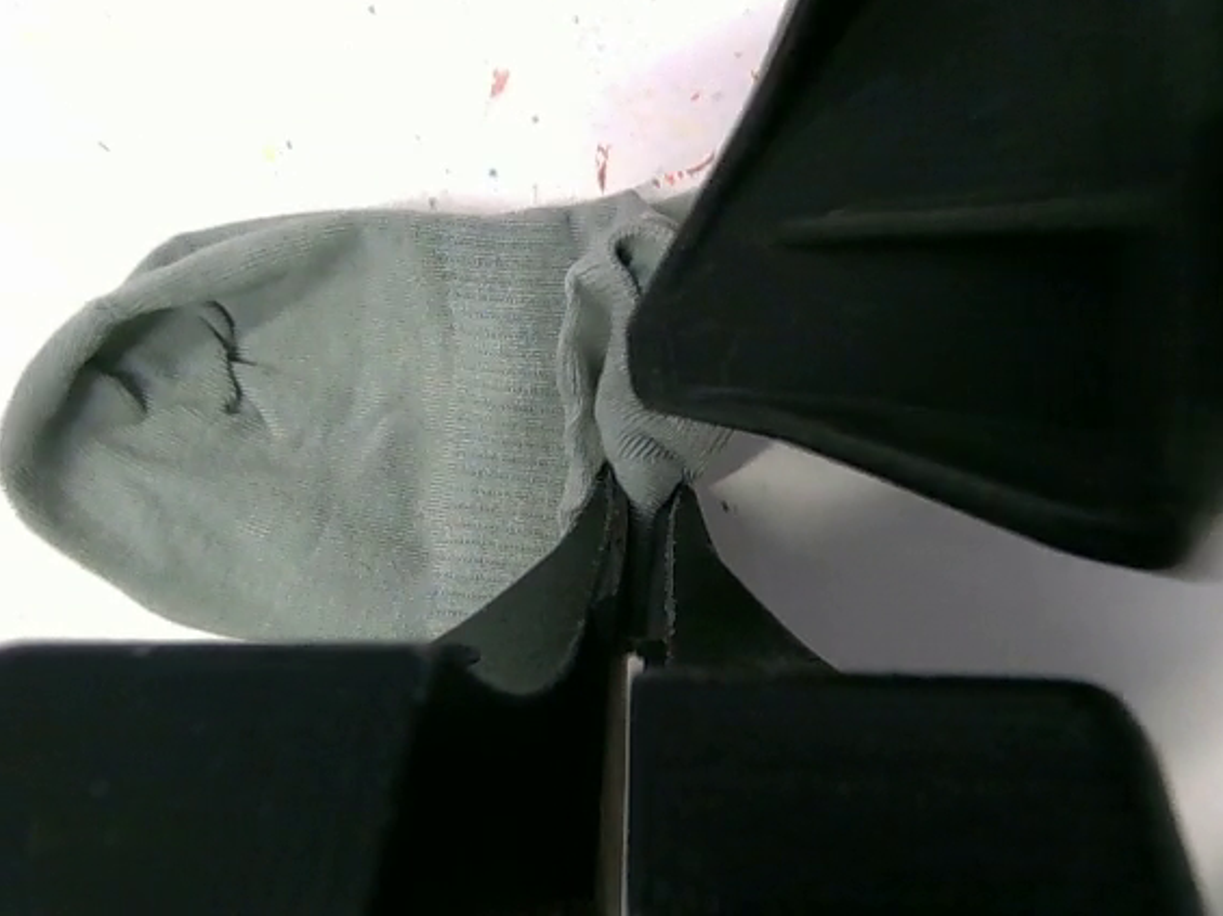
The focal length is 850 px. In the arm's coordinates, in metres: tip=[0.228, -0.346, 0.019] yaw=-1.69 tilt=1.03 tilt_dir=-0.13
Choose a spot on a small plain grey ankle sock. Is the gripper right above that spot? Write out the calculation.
Small plain grey ankle sock: at (327, 423)
Spot straight below the gripper: (655, 504)
Error right in the picture ≈ -0.062 m
Error up in the picture ≈ 0.014 m
Picture right, in the arm's axes = (cos(yaw), sin(yaw)) = (cos(-1.69), sin(-1.69)) = (-0.119, -0.993)
Picture up, in the arm's axes = (-sin(yaw), cos(yaw)) = (0.993, -0.119)
Move = error right × picture right + error up × picture up = -0.062 × (-0.119, -0.993) + 0.014 × (0.993, -0.119) = (0.021, 0.060) m
Goal = tip + move = (0.228, -0.346) + (0.021, 0.060) = (0.249, -0.286) m
Distance to move = √(0.021² + 0.060²) = 0.064 m
Lined up (within 0.02 m)? 0.064 ≥ 0.02, so no
